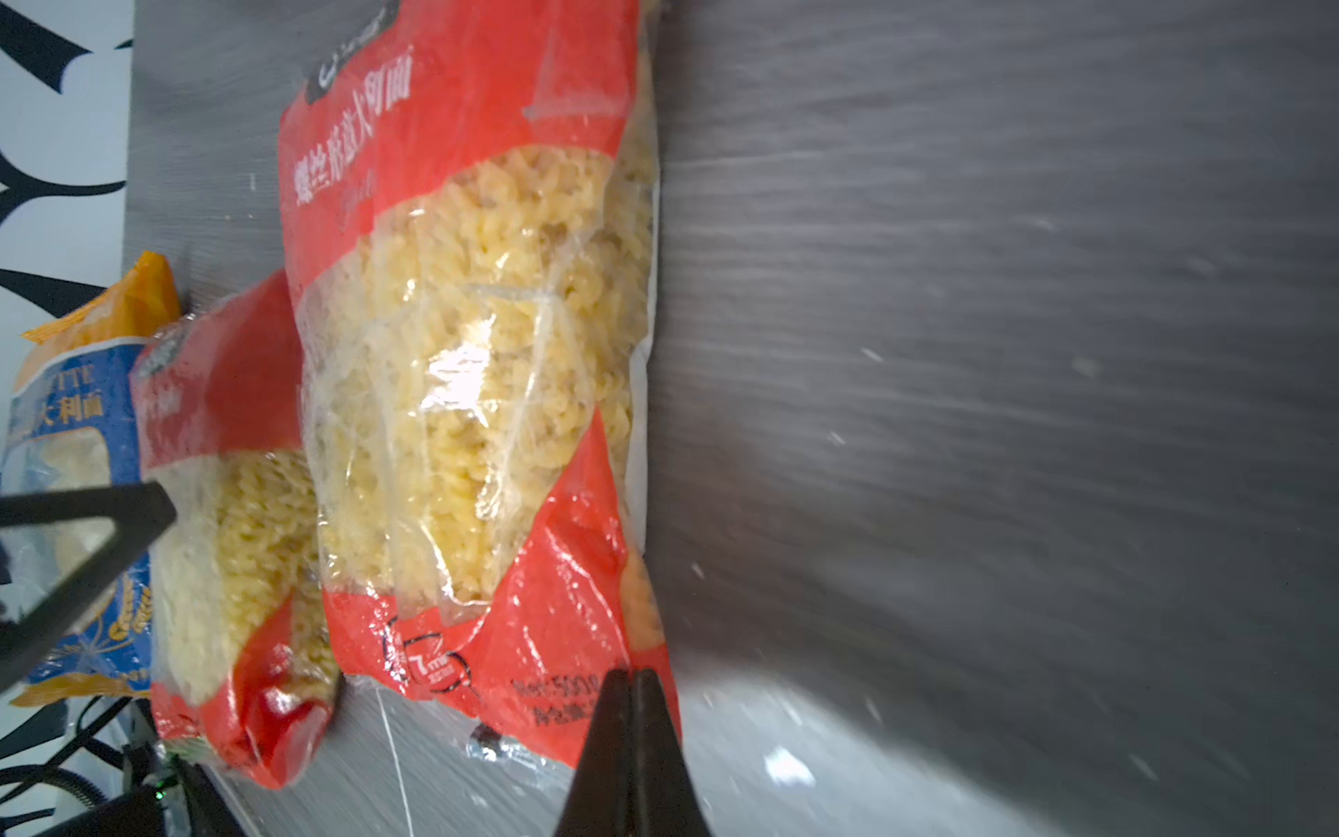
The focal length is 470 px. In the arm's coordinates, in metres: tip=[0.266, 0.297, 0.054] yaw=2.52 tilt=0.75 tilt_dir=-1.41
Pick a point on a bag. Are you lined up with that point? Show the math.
Bag: pixel (471, 172)
Where the gripper would land, going straight down: (715, 624)
Error right in the picture ≈ -0.035 m
Error up in the picture ≈ 0.103 m
Picture right, in the arm's axes = (cos(yaw), sin(yaw)) = (cos(2.52), sin(2.52)) = (-0.813, 0.582)
Picture up, in the arm's axes = (-sin(yaw), cos(yaw)) = (-0.582, -0.813)
Move = error right × picture right + error up × picture up = -0.035 × (-0.813, 0.582) + 0.103 × (-0.582, -0.813) = (-0.031, -0.104) m
Goal = tip + move = (0.266, 0.297) + (-0.031, -0.104) = (0.235, 0.193) m
Length of the move = √((-0.031)² + (-0.104)²) = 0.109 m
Lined up (within 0.02 m)? 0.109 ≥ 0.02, so no
